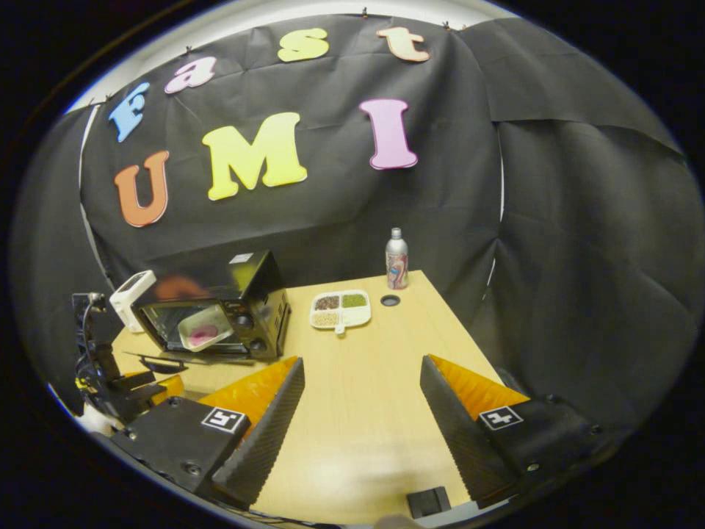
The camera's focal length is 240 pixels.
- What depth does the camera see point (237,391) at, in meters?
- roughly 0.093 m
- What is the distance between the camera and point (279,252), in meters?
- roughly 0.789 m
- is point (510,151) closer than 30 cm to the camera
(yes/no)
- no
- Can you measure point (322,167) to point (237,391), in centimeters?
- roughly 74.1 cm
